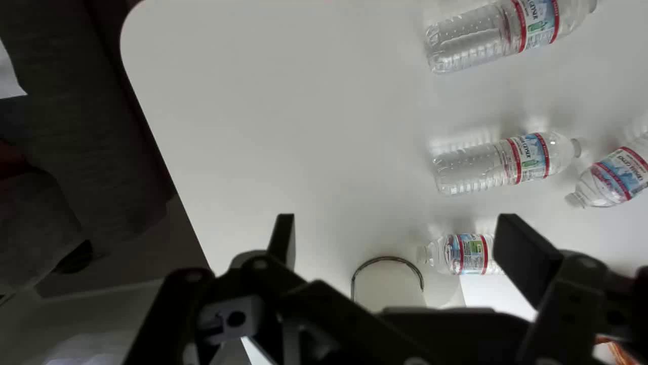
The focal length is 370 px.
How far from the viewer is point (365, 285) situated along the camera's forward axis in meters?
0.614

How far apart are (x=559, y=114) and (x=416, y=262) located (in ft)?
1.006

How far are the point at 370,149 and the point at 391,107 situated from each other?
0.224 ft

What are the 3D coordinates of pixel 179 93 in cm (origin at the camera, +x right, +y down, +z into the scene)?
(-21.1, -13.2, 53.3)

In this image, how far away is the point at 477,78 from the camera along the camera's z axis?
0.502 metres

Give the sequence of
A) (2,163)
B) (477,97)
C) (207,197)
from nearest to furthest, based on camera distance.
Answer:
1. (477,97)
2. (207,197)
3. (2,163)

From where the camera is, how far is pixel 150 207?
3.650 feet

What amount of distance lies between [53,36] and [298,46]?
2.442 ft

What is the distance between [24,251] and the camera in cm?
96.5

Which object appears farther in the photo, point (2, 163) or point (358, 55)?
point (2, 163)

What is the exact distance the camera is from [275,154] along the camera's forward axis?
1.844 feet

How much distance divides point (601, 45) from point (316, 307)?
1.851ft

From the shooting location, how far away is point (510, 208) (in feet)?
1.880

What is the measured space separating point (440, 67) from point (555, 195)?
0.925 ft

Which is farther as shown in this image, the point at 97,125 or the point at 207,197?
the point at 97,125

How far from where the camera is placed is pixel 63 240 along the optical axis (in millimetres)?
1061

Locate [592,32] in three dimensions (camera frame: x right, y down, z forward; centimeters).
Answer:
(33.6, -19.3, 47.0)

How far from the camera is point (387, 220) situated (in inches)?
23.45

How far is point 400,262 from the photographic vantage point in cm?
62.8

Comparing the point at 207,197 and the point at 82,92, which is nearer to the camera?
the point at 207,197

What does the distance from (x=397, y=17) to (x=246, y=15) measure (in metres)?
0.197

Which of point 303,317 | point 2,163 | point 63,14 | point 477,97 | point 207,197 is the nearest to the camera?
point 303,317

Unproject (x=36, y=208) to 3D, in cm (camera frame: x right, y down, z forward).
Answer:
(-79.0, 6.4, 101.1)
